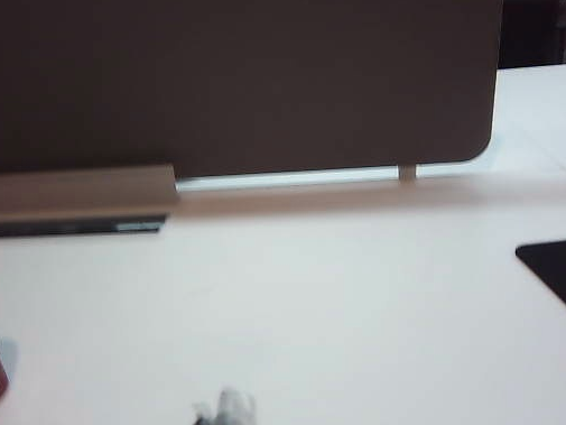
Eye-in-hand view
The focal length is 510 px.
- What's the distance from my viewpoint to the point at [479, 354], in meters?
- 0.387 meters
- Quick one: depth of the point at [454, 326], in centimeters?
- 41.9 centimeters
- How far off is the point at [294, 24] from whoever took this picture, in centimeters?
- 63.6 centimeters
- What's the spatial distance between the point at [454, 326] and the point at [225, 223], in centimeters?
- 31.8 centimeters
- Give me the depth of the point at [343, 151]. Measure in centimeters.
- 70.4 centimeters
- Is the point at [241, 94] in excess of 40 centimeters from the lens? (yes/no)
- yes
